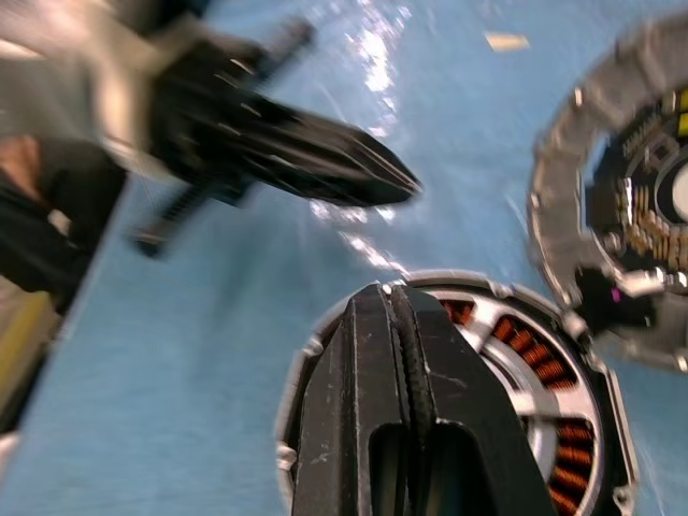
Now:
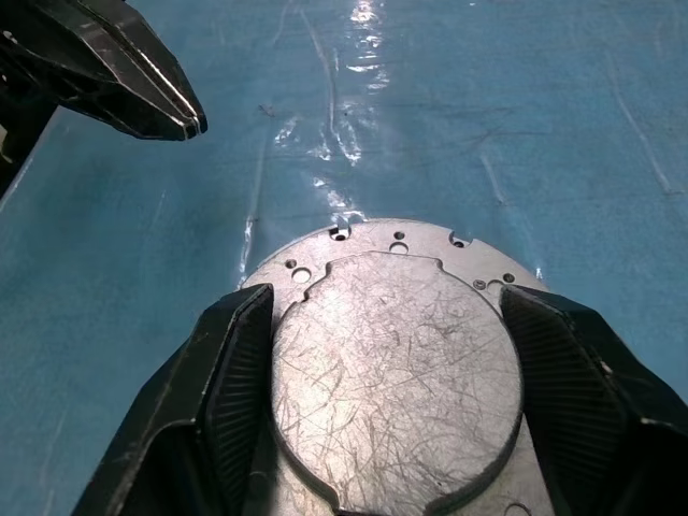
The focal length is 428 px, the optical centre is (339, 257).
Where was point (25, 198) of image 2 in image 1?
[110, 300]
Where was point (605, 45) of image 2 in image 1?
hidden
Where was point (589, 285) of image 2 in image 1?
hidden
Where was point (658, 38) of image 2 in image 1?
hidden
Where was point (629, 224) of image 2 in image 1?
hidden
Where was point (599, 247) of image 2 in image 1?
hidden
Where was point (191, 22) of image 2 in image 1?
hidden
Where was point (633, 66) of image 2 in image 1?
hidden
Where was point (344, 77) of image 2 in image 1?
hidden
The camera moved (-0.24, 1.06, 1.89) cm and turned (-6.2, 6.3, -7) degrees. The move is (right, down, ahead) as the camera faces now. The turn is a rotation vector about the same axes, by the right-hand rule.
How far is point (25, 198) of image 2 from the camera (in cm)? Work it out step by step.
Same point in image 1: (110, 300)
Lens distortion: small
With the camera's turn undone = (110, 300) rotated by (6.2, -6.3, 7) degrees = (45, 222)
Disparity in y = 222 - 198 = 24 px
Pixels from centre = 222 - 257 = -35 px
Depth = (focal length * move down - pixels from centre * move ahead) / disparity = (428 * 1.06 - (-35) * 1.89) / 24 = (453.68 - (-66.15)) / 24 = 519.83 / 24 = 21.7 cm
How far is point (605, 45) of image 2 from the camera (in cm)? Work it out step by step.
Same point in image 1: hidden, so can't triangulate
Depth ~ 24.0 cm
